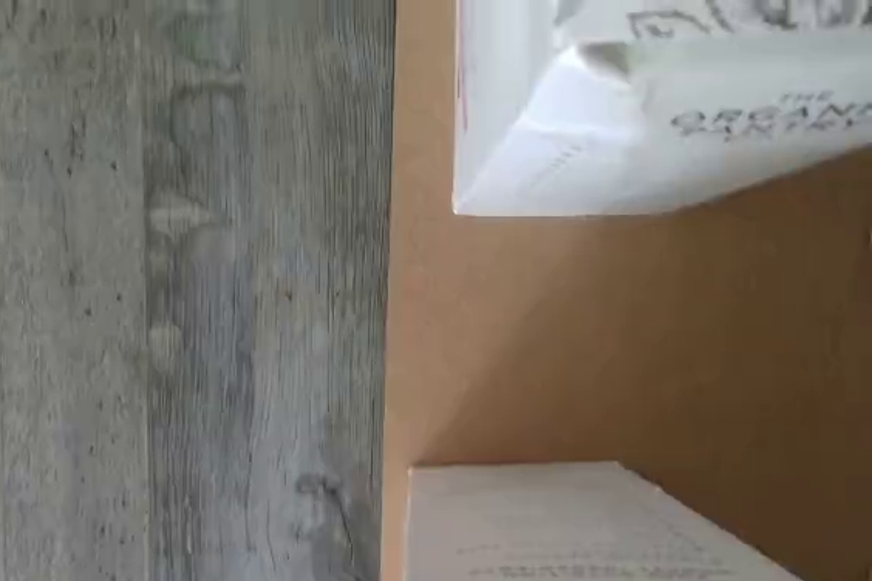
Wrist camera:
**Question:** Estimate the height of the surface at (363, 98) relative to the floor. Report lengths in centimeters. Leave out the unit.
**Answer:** 0.0

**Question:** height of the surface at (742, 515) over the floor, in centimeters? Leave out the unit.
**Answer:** 7.4

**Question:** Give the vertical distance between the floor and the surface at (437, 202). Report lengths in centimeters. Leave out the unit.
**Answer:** 7.1

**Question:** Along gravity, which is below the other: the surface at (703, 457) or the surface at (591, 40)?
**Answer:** surface at (703, 457)

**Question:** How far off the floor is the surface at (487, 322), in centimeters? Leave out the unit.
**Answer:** 7.2

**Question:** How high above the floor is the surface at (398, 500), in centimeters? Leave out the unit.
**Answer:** 7.1

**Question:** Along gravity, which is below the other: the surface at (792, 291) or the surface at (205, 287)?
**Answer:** surface at (205, 287)

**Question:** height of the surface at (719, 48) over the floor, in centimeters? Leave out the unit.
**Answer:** 25.6

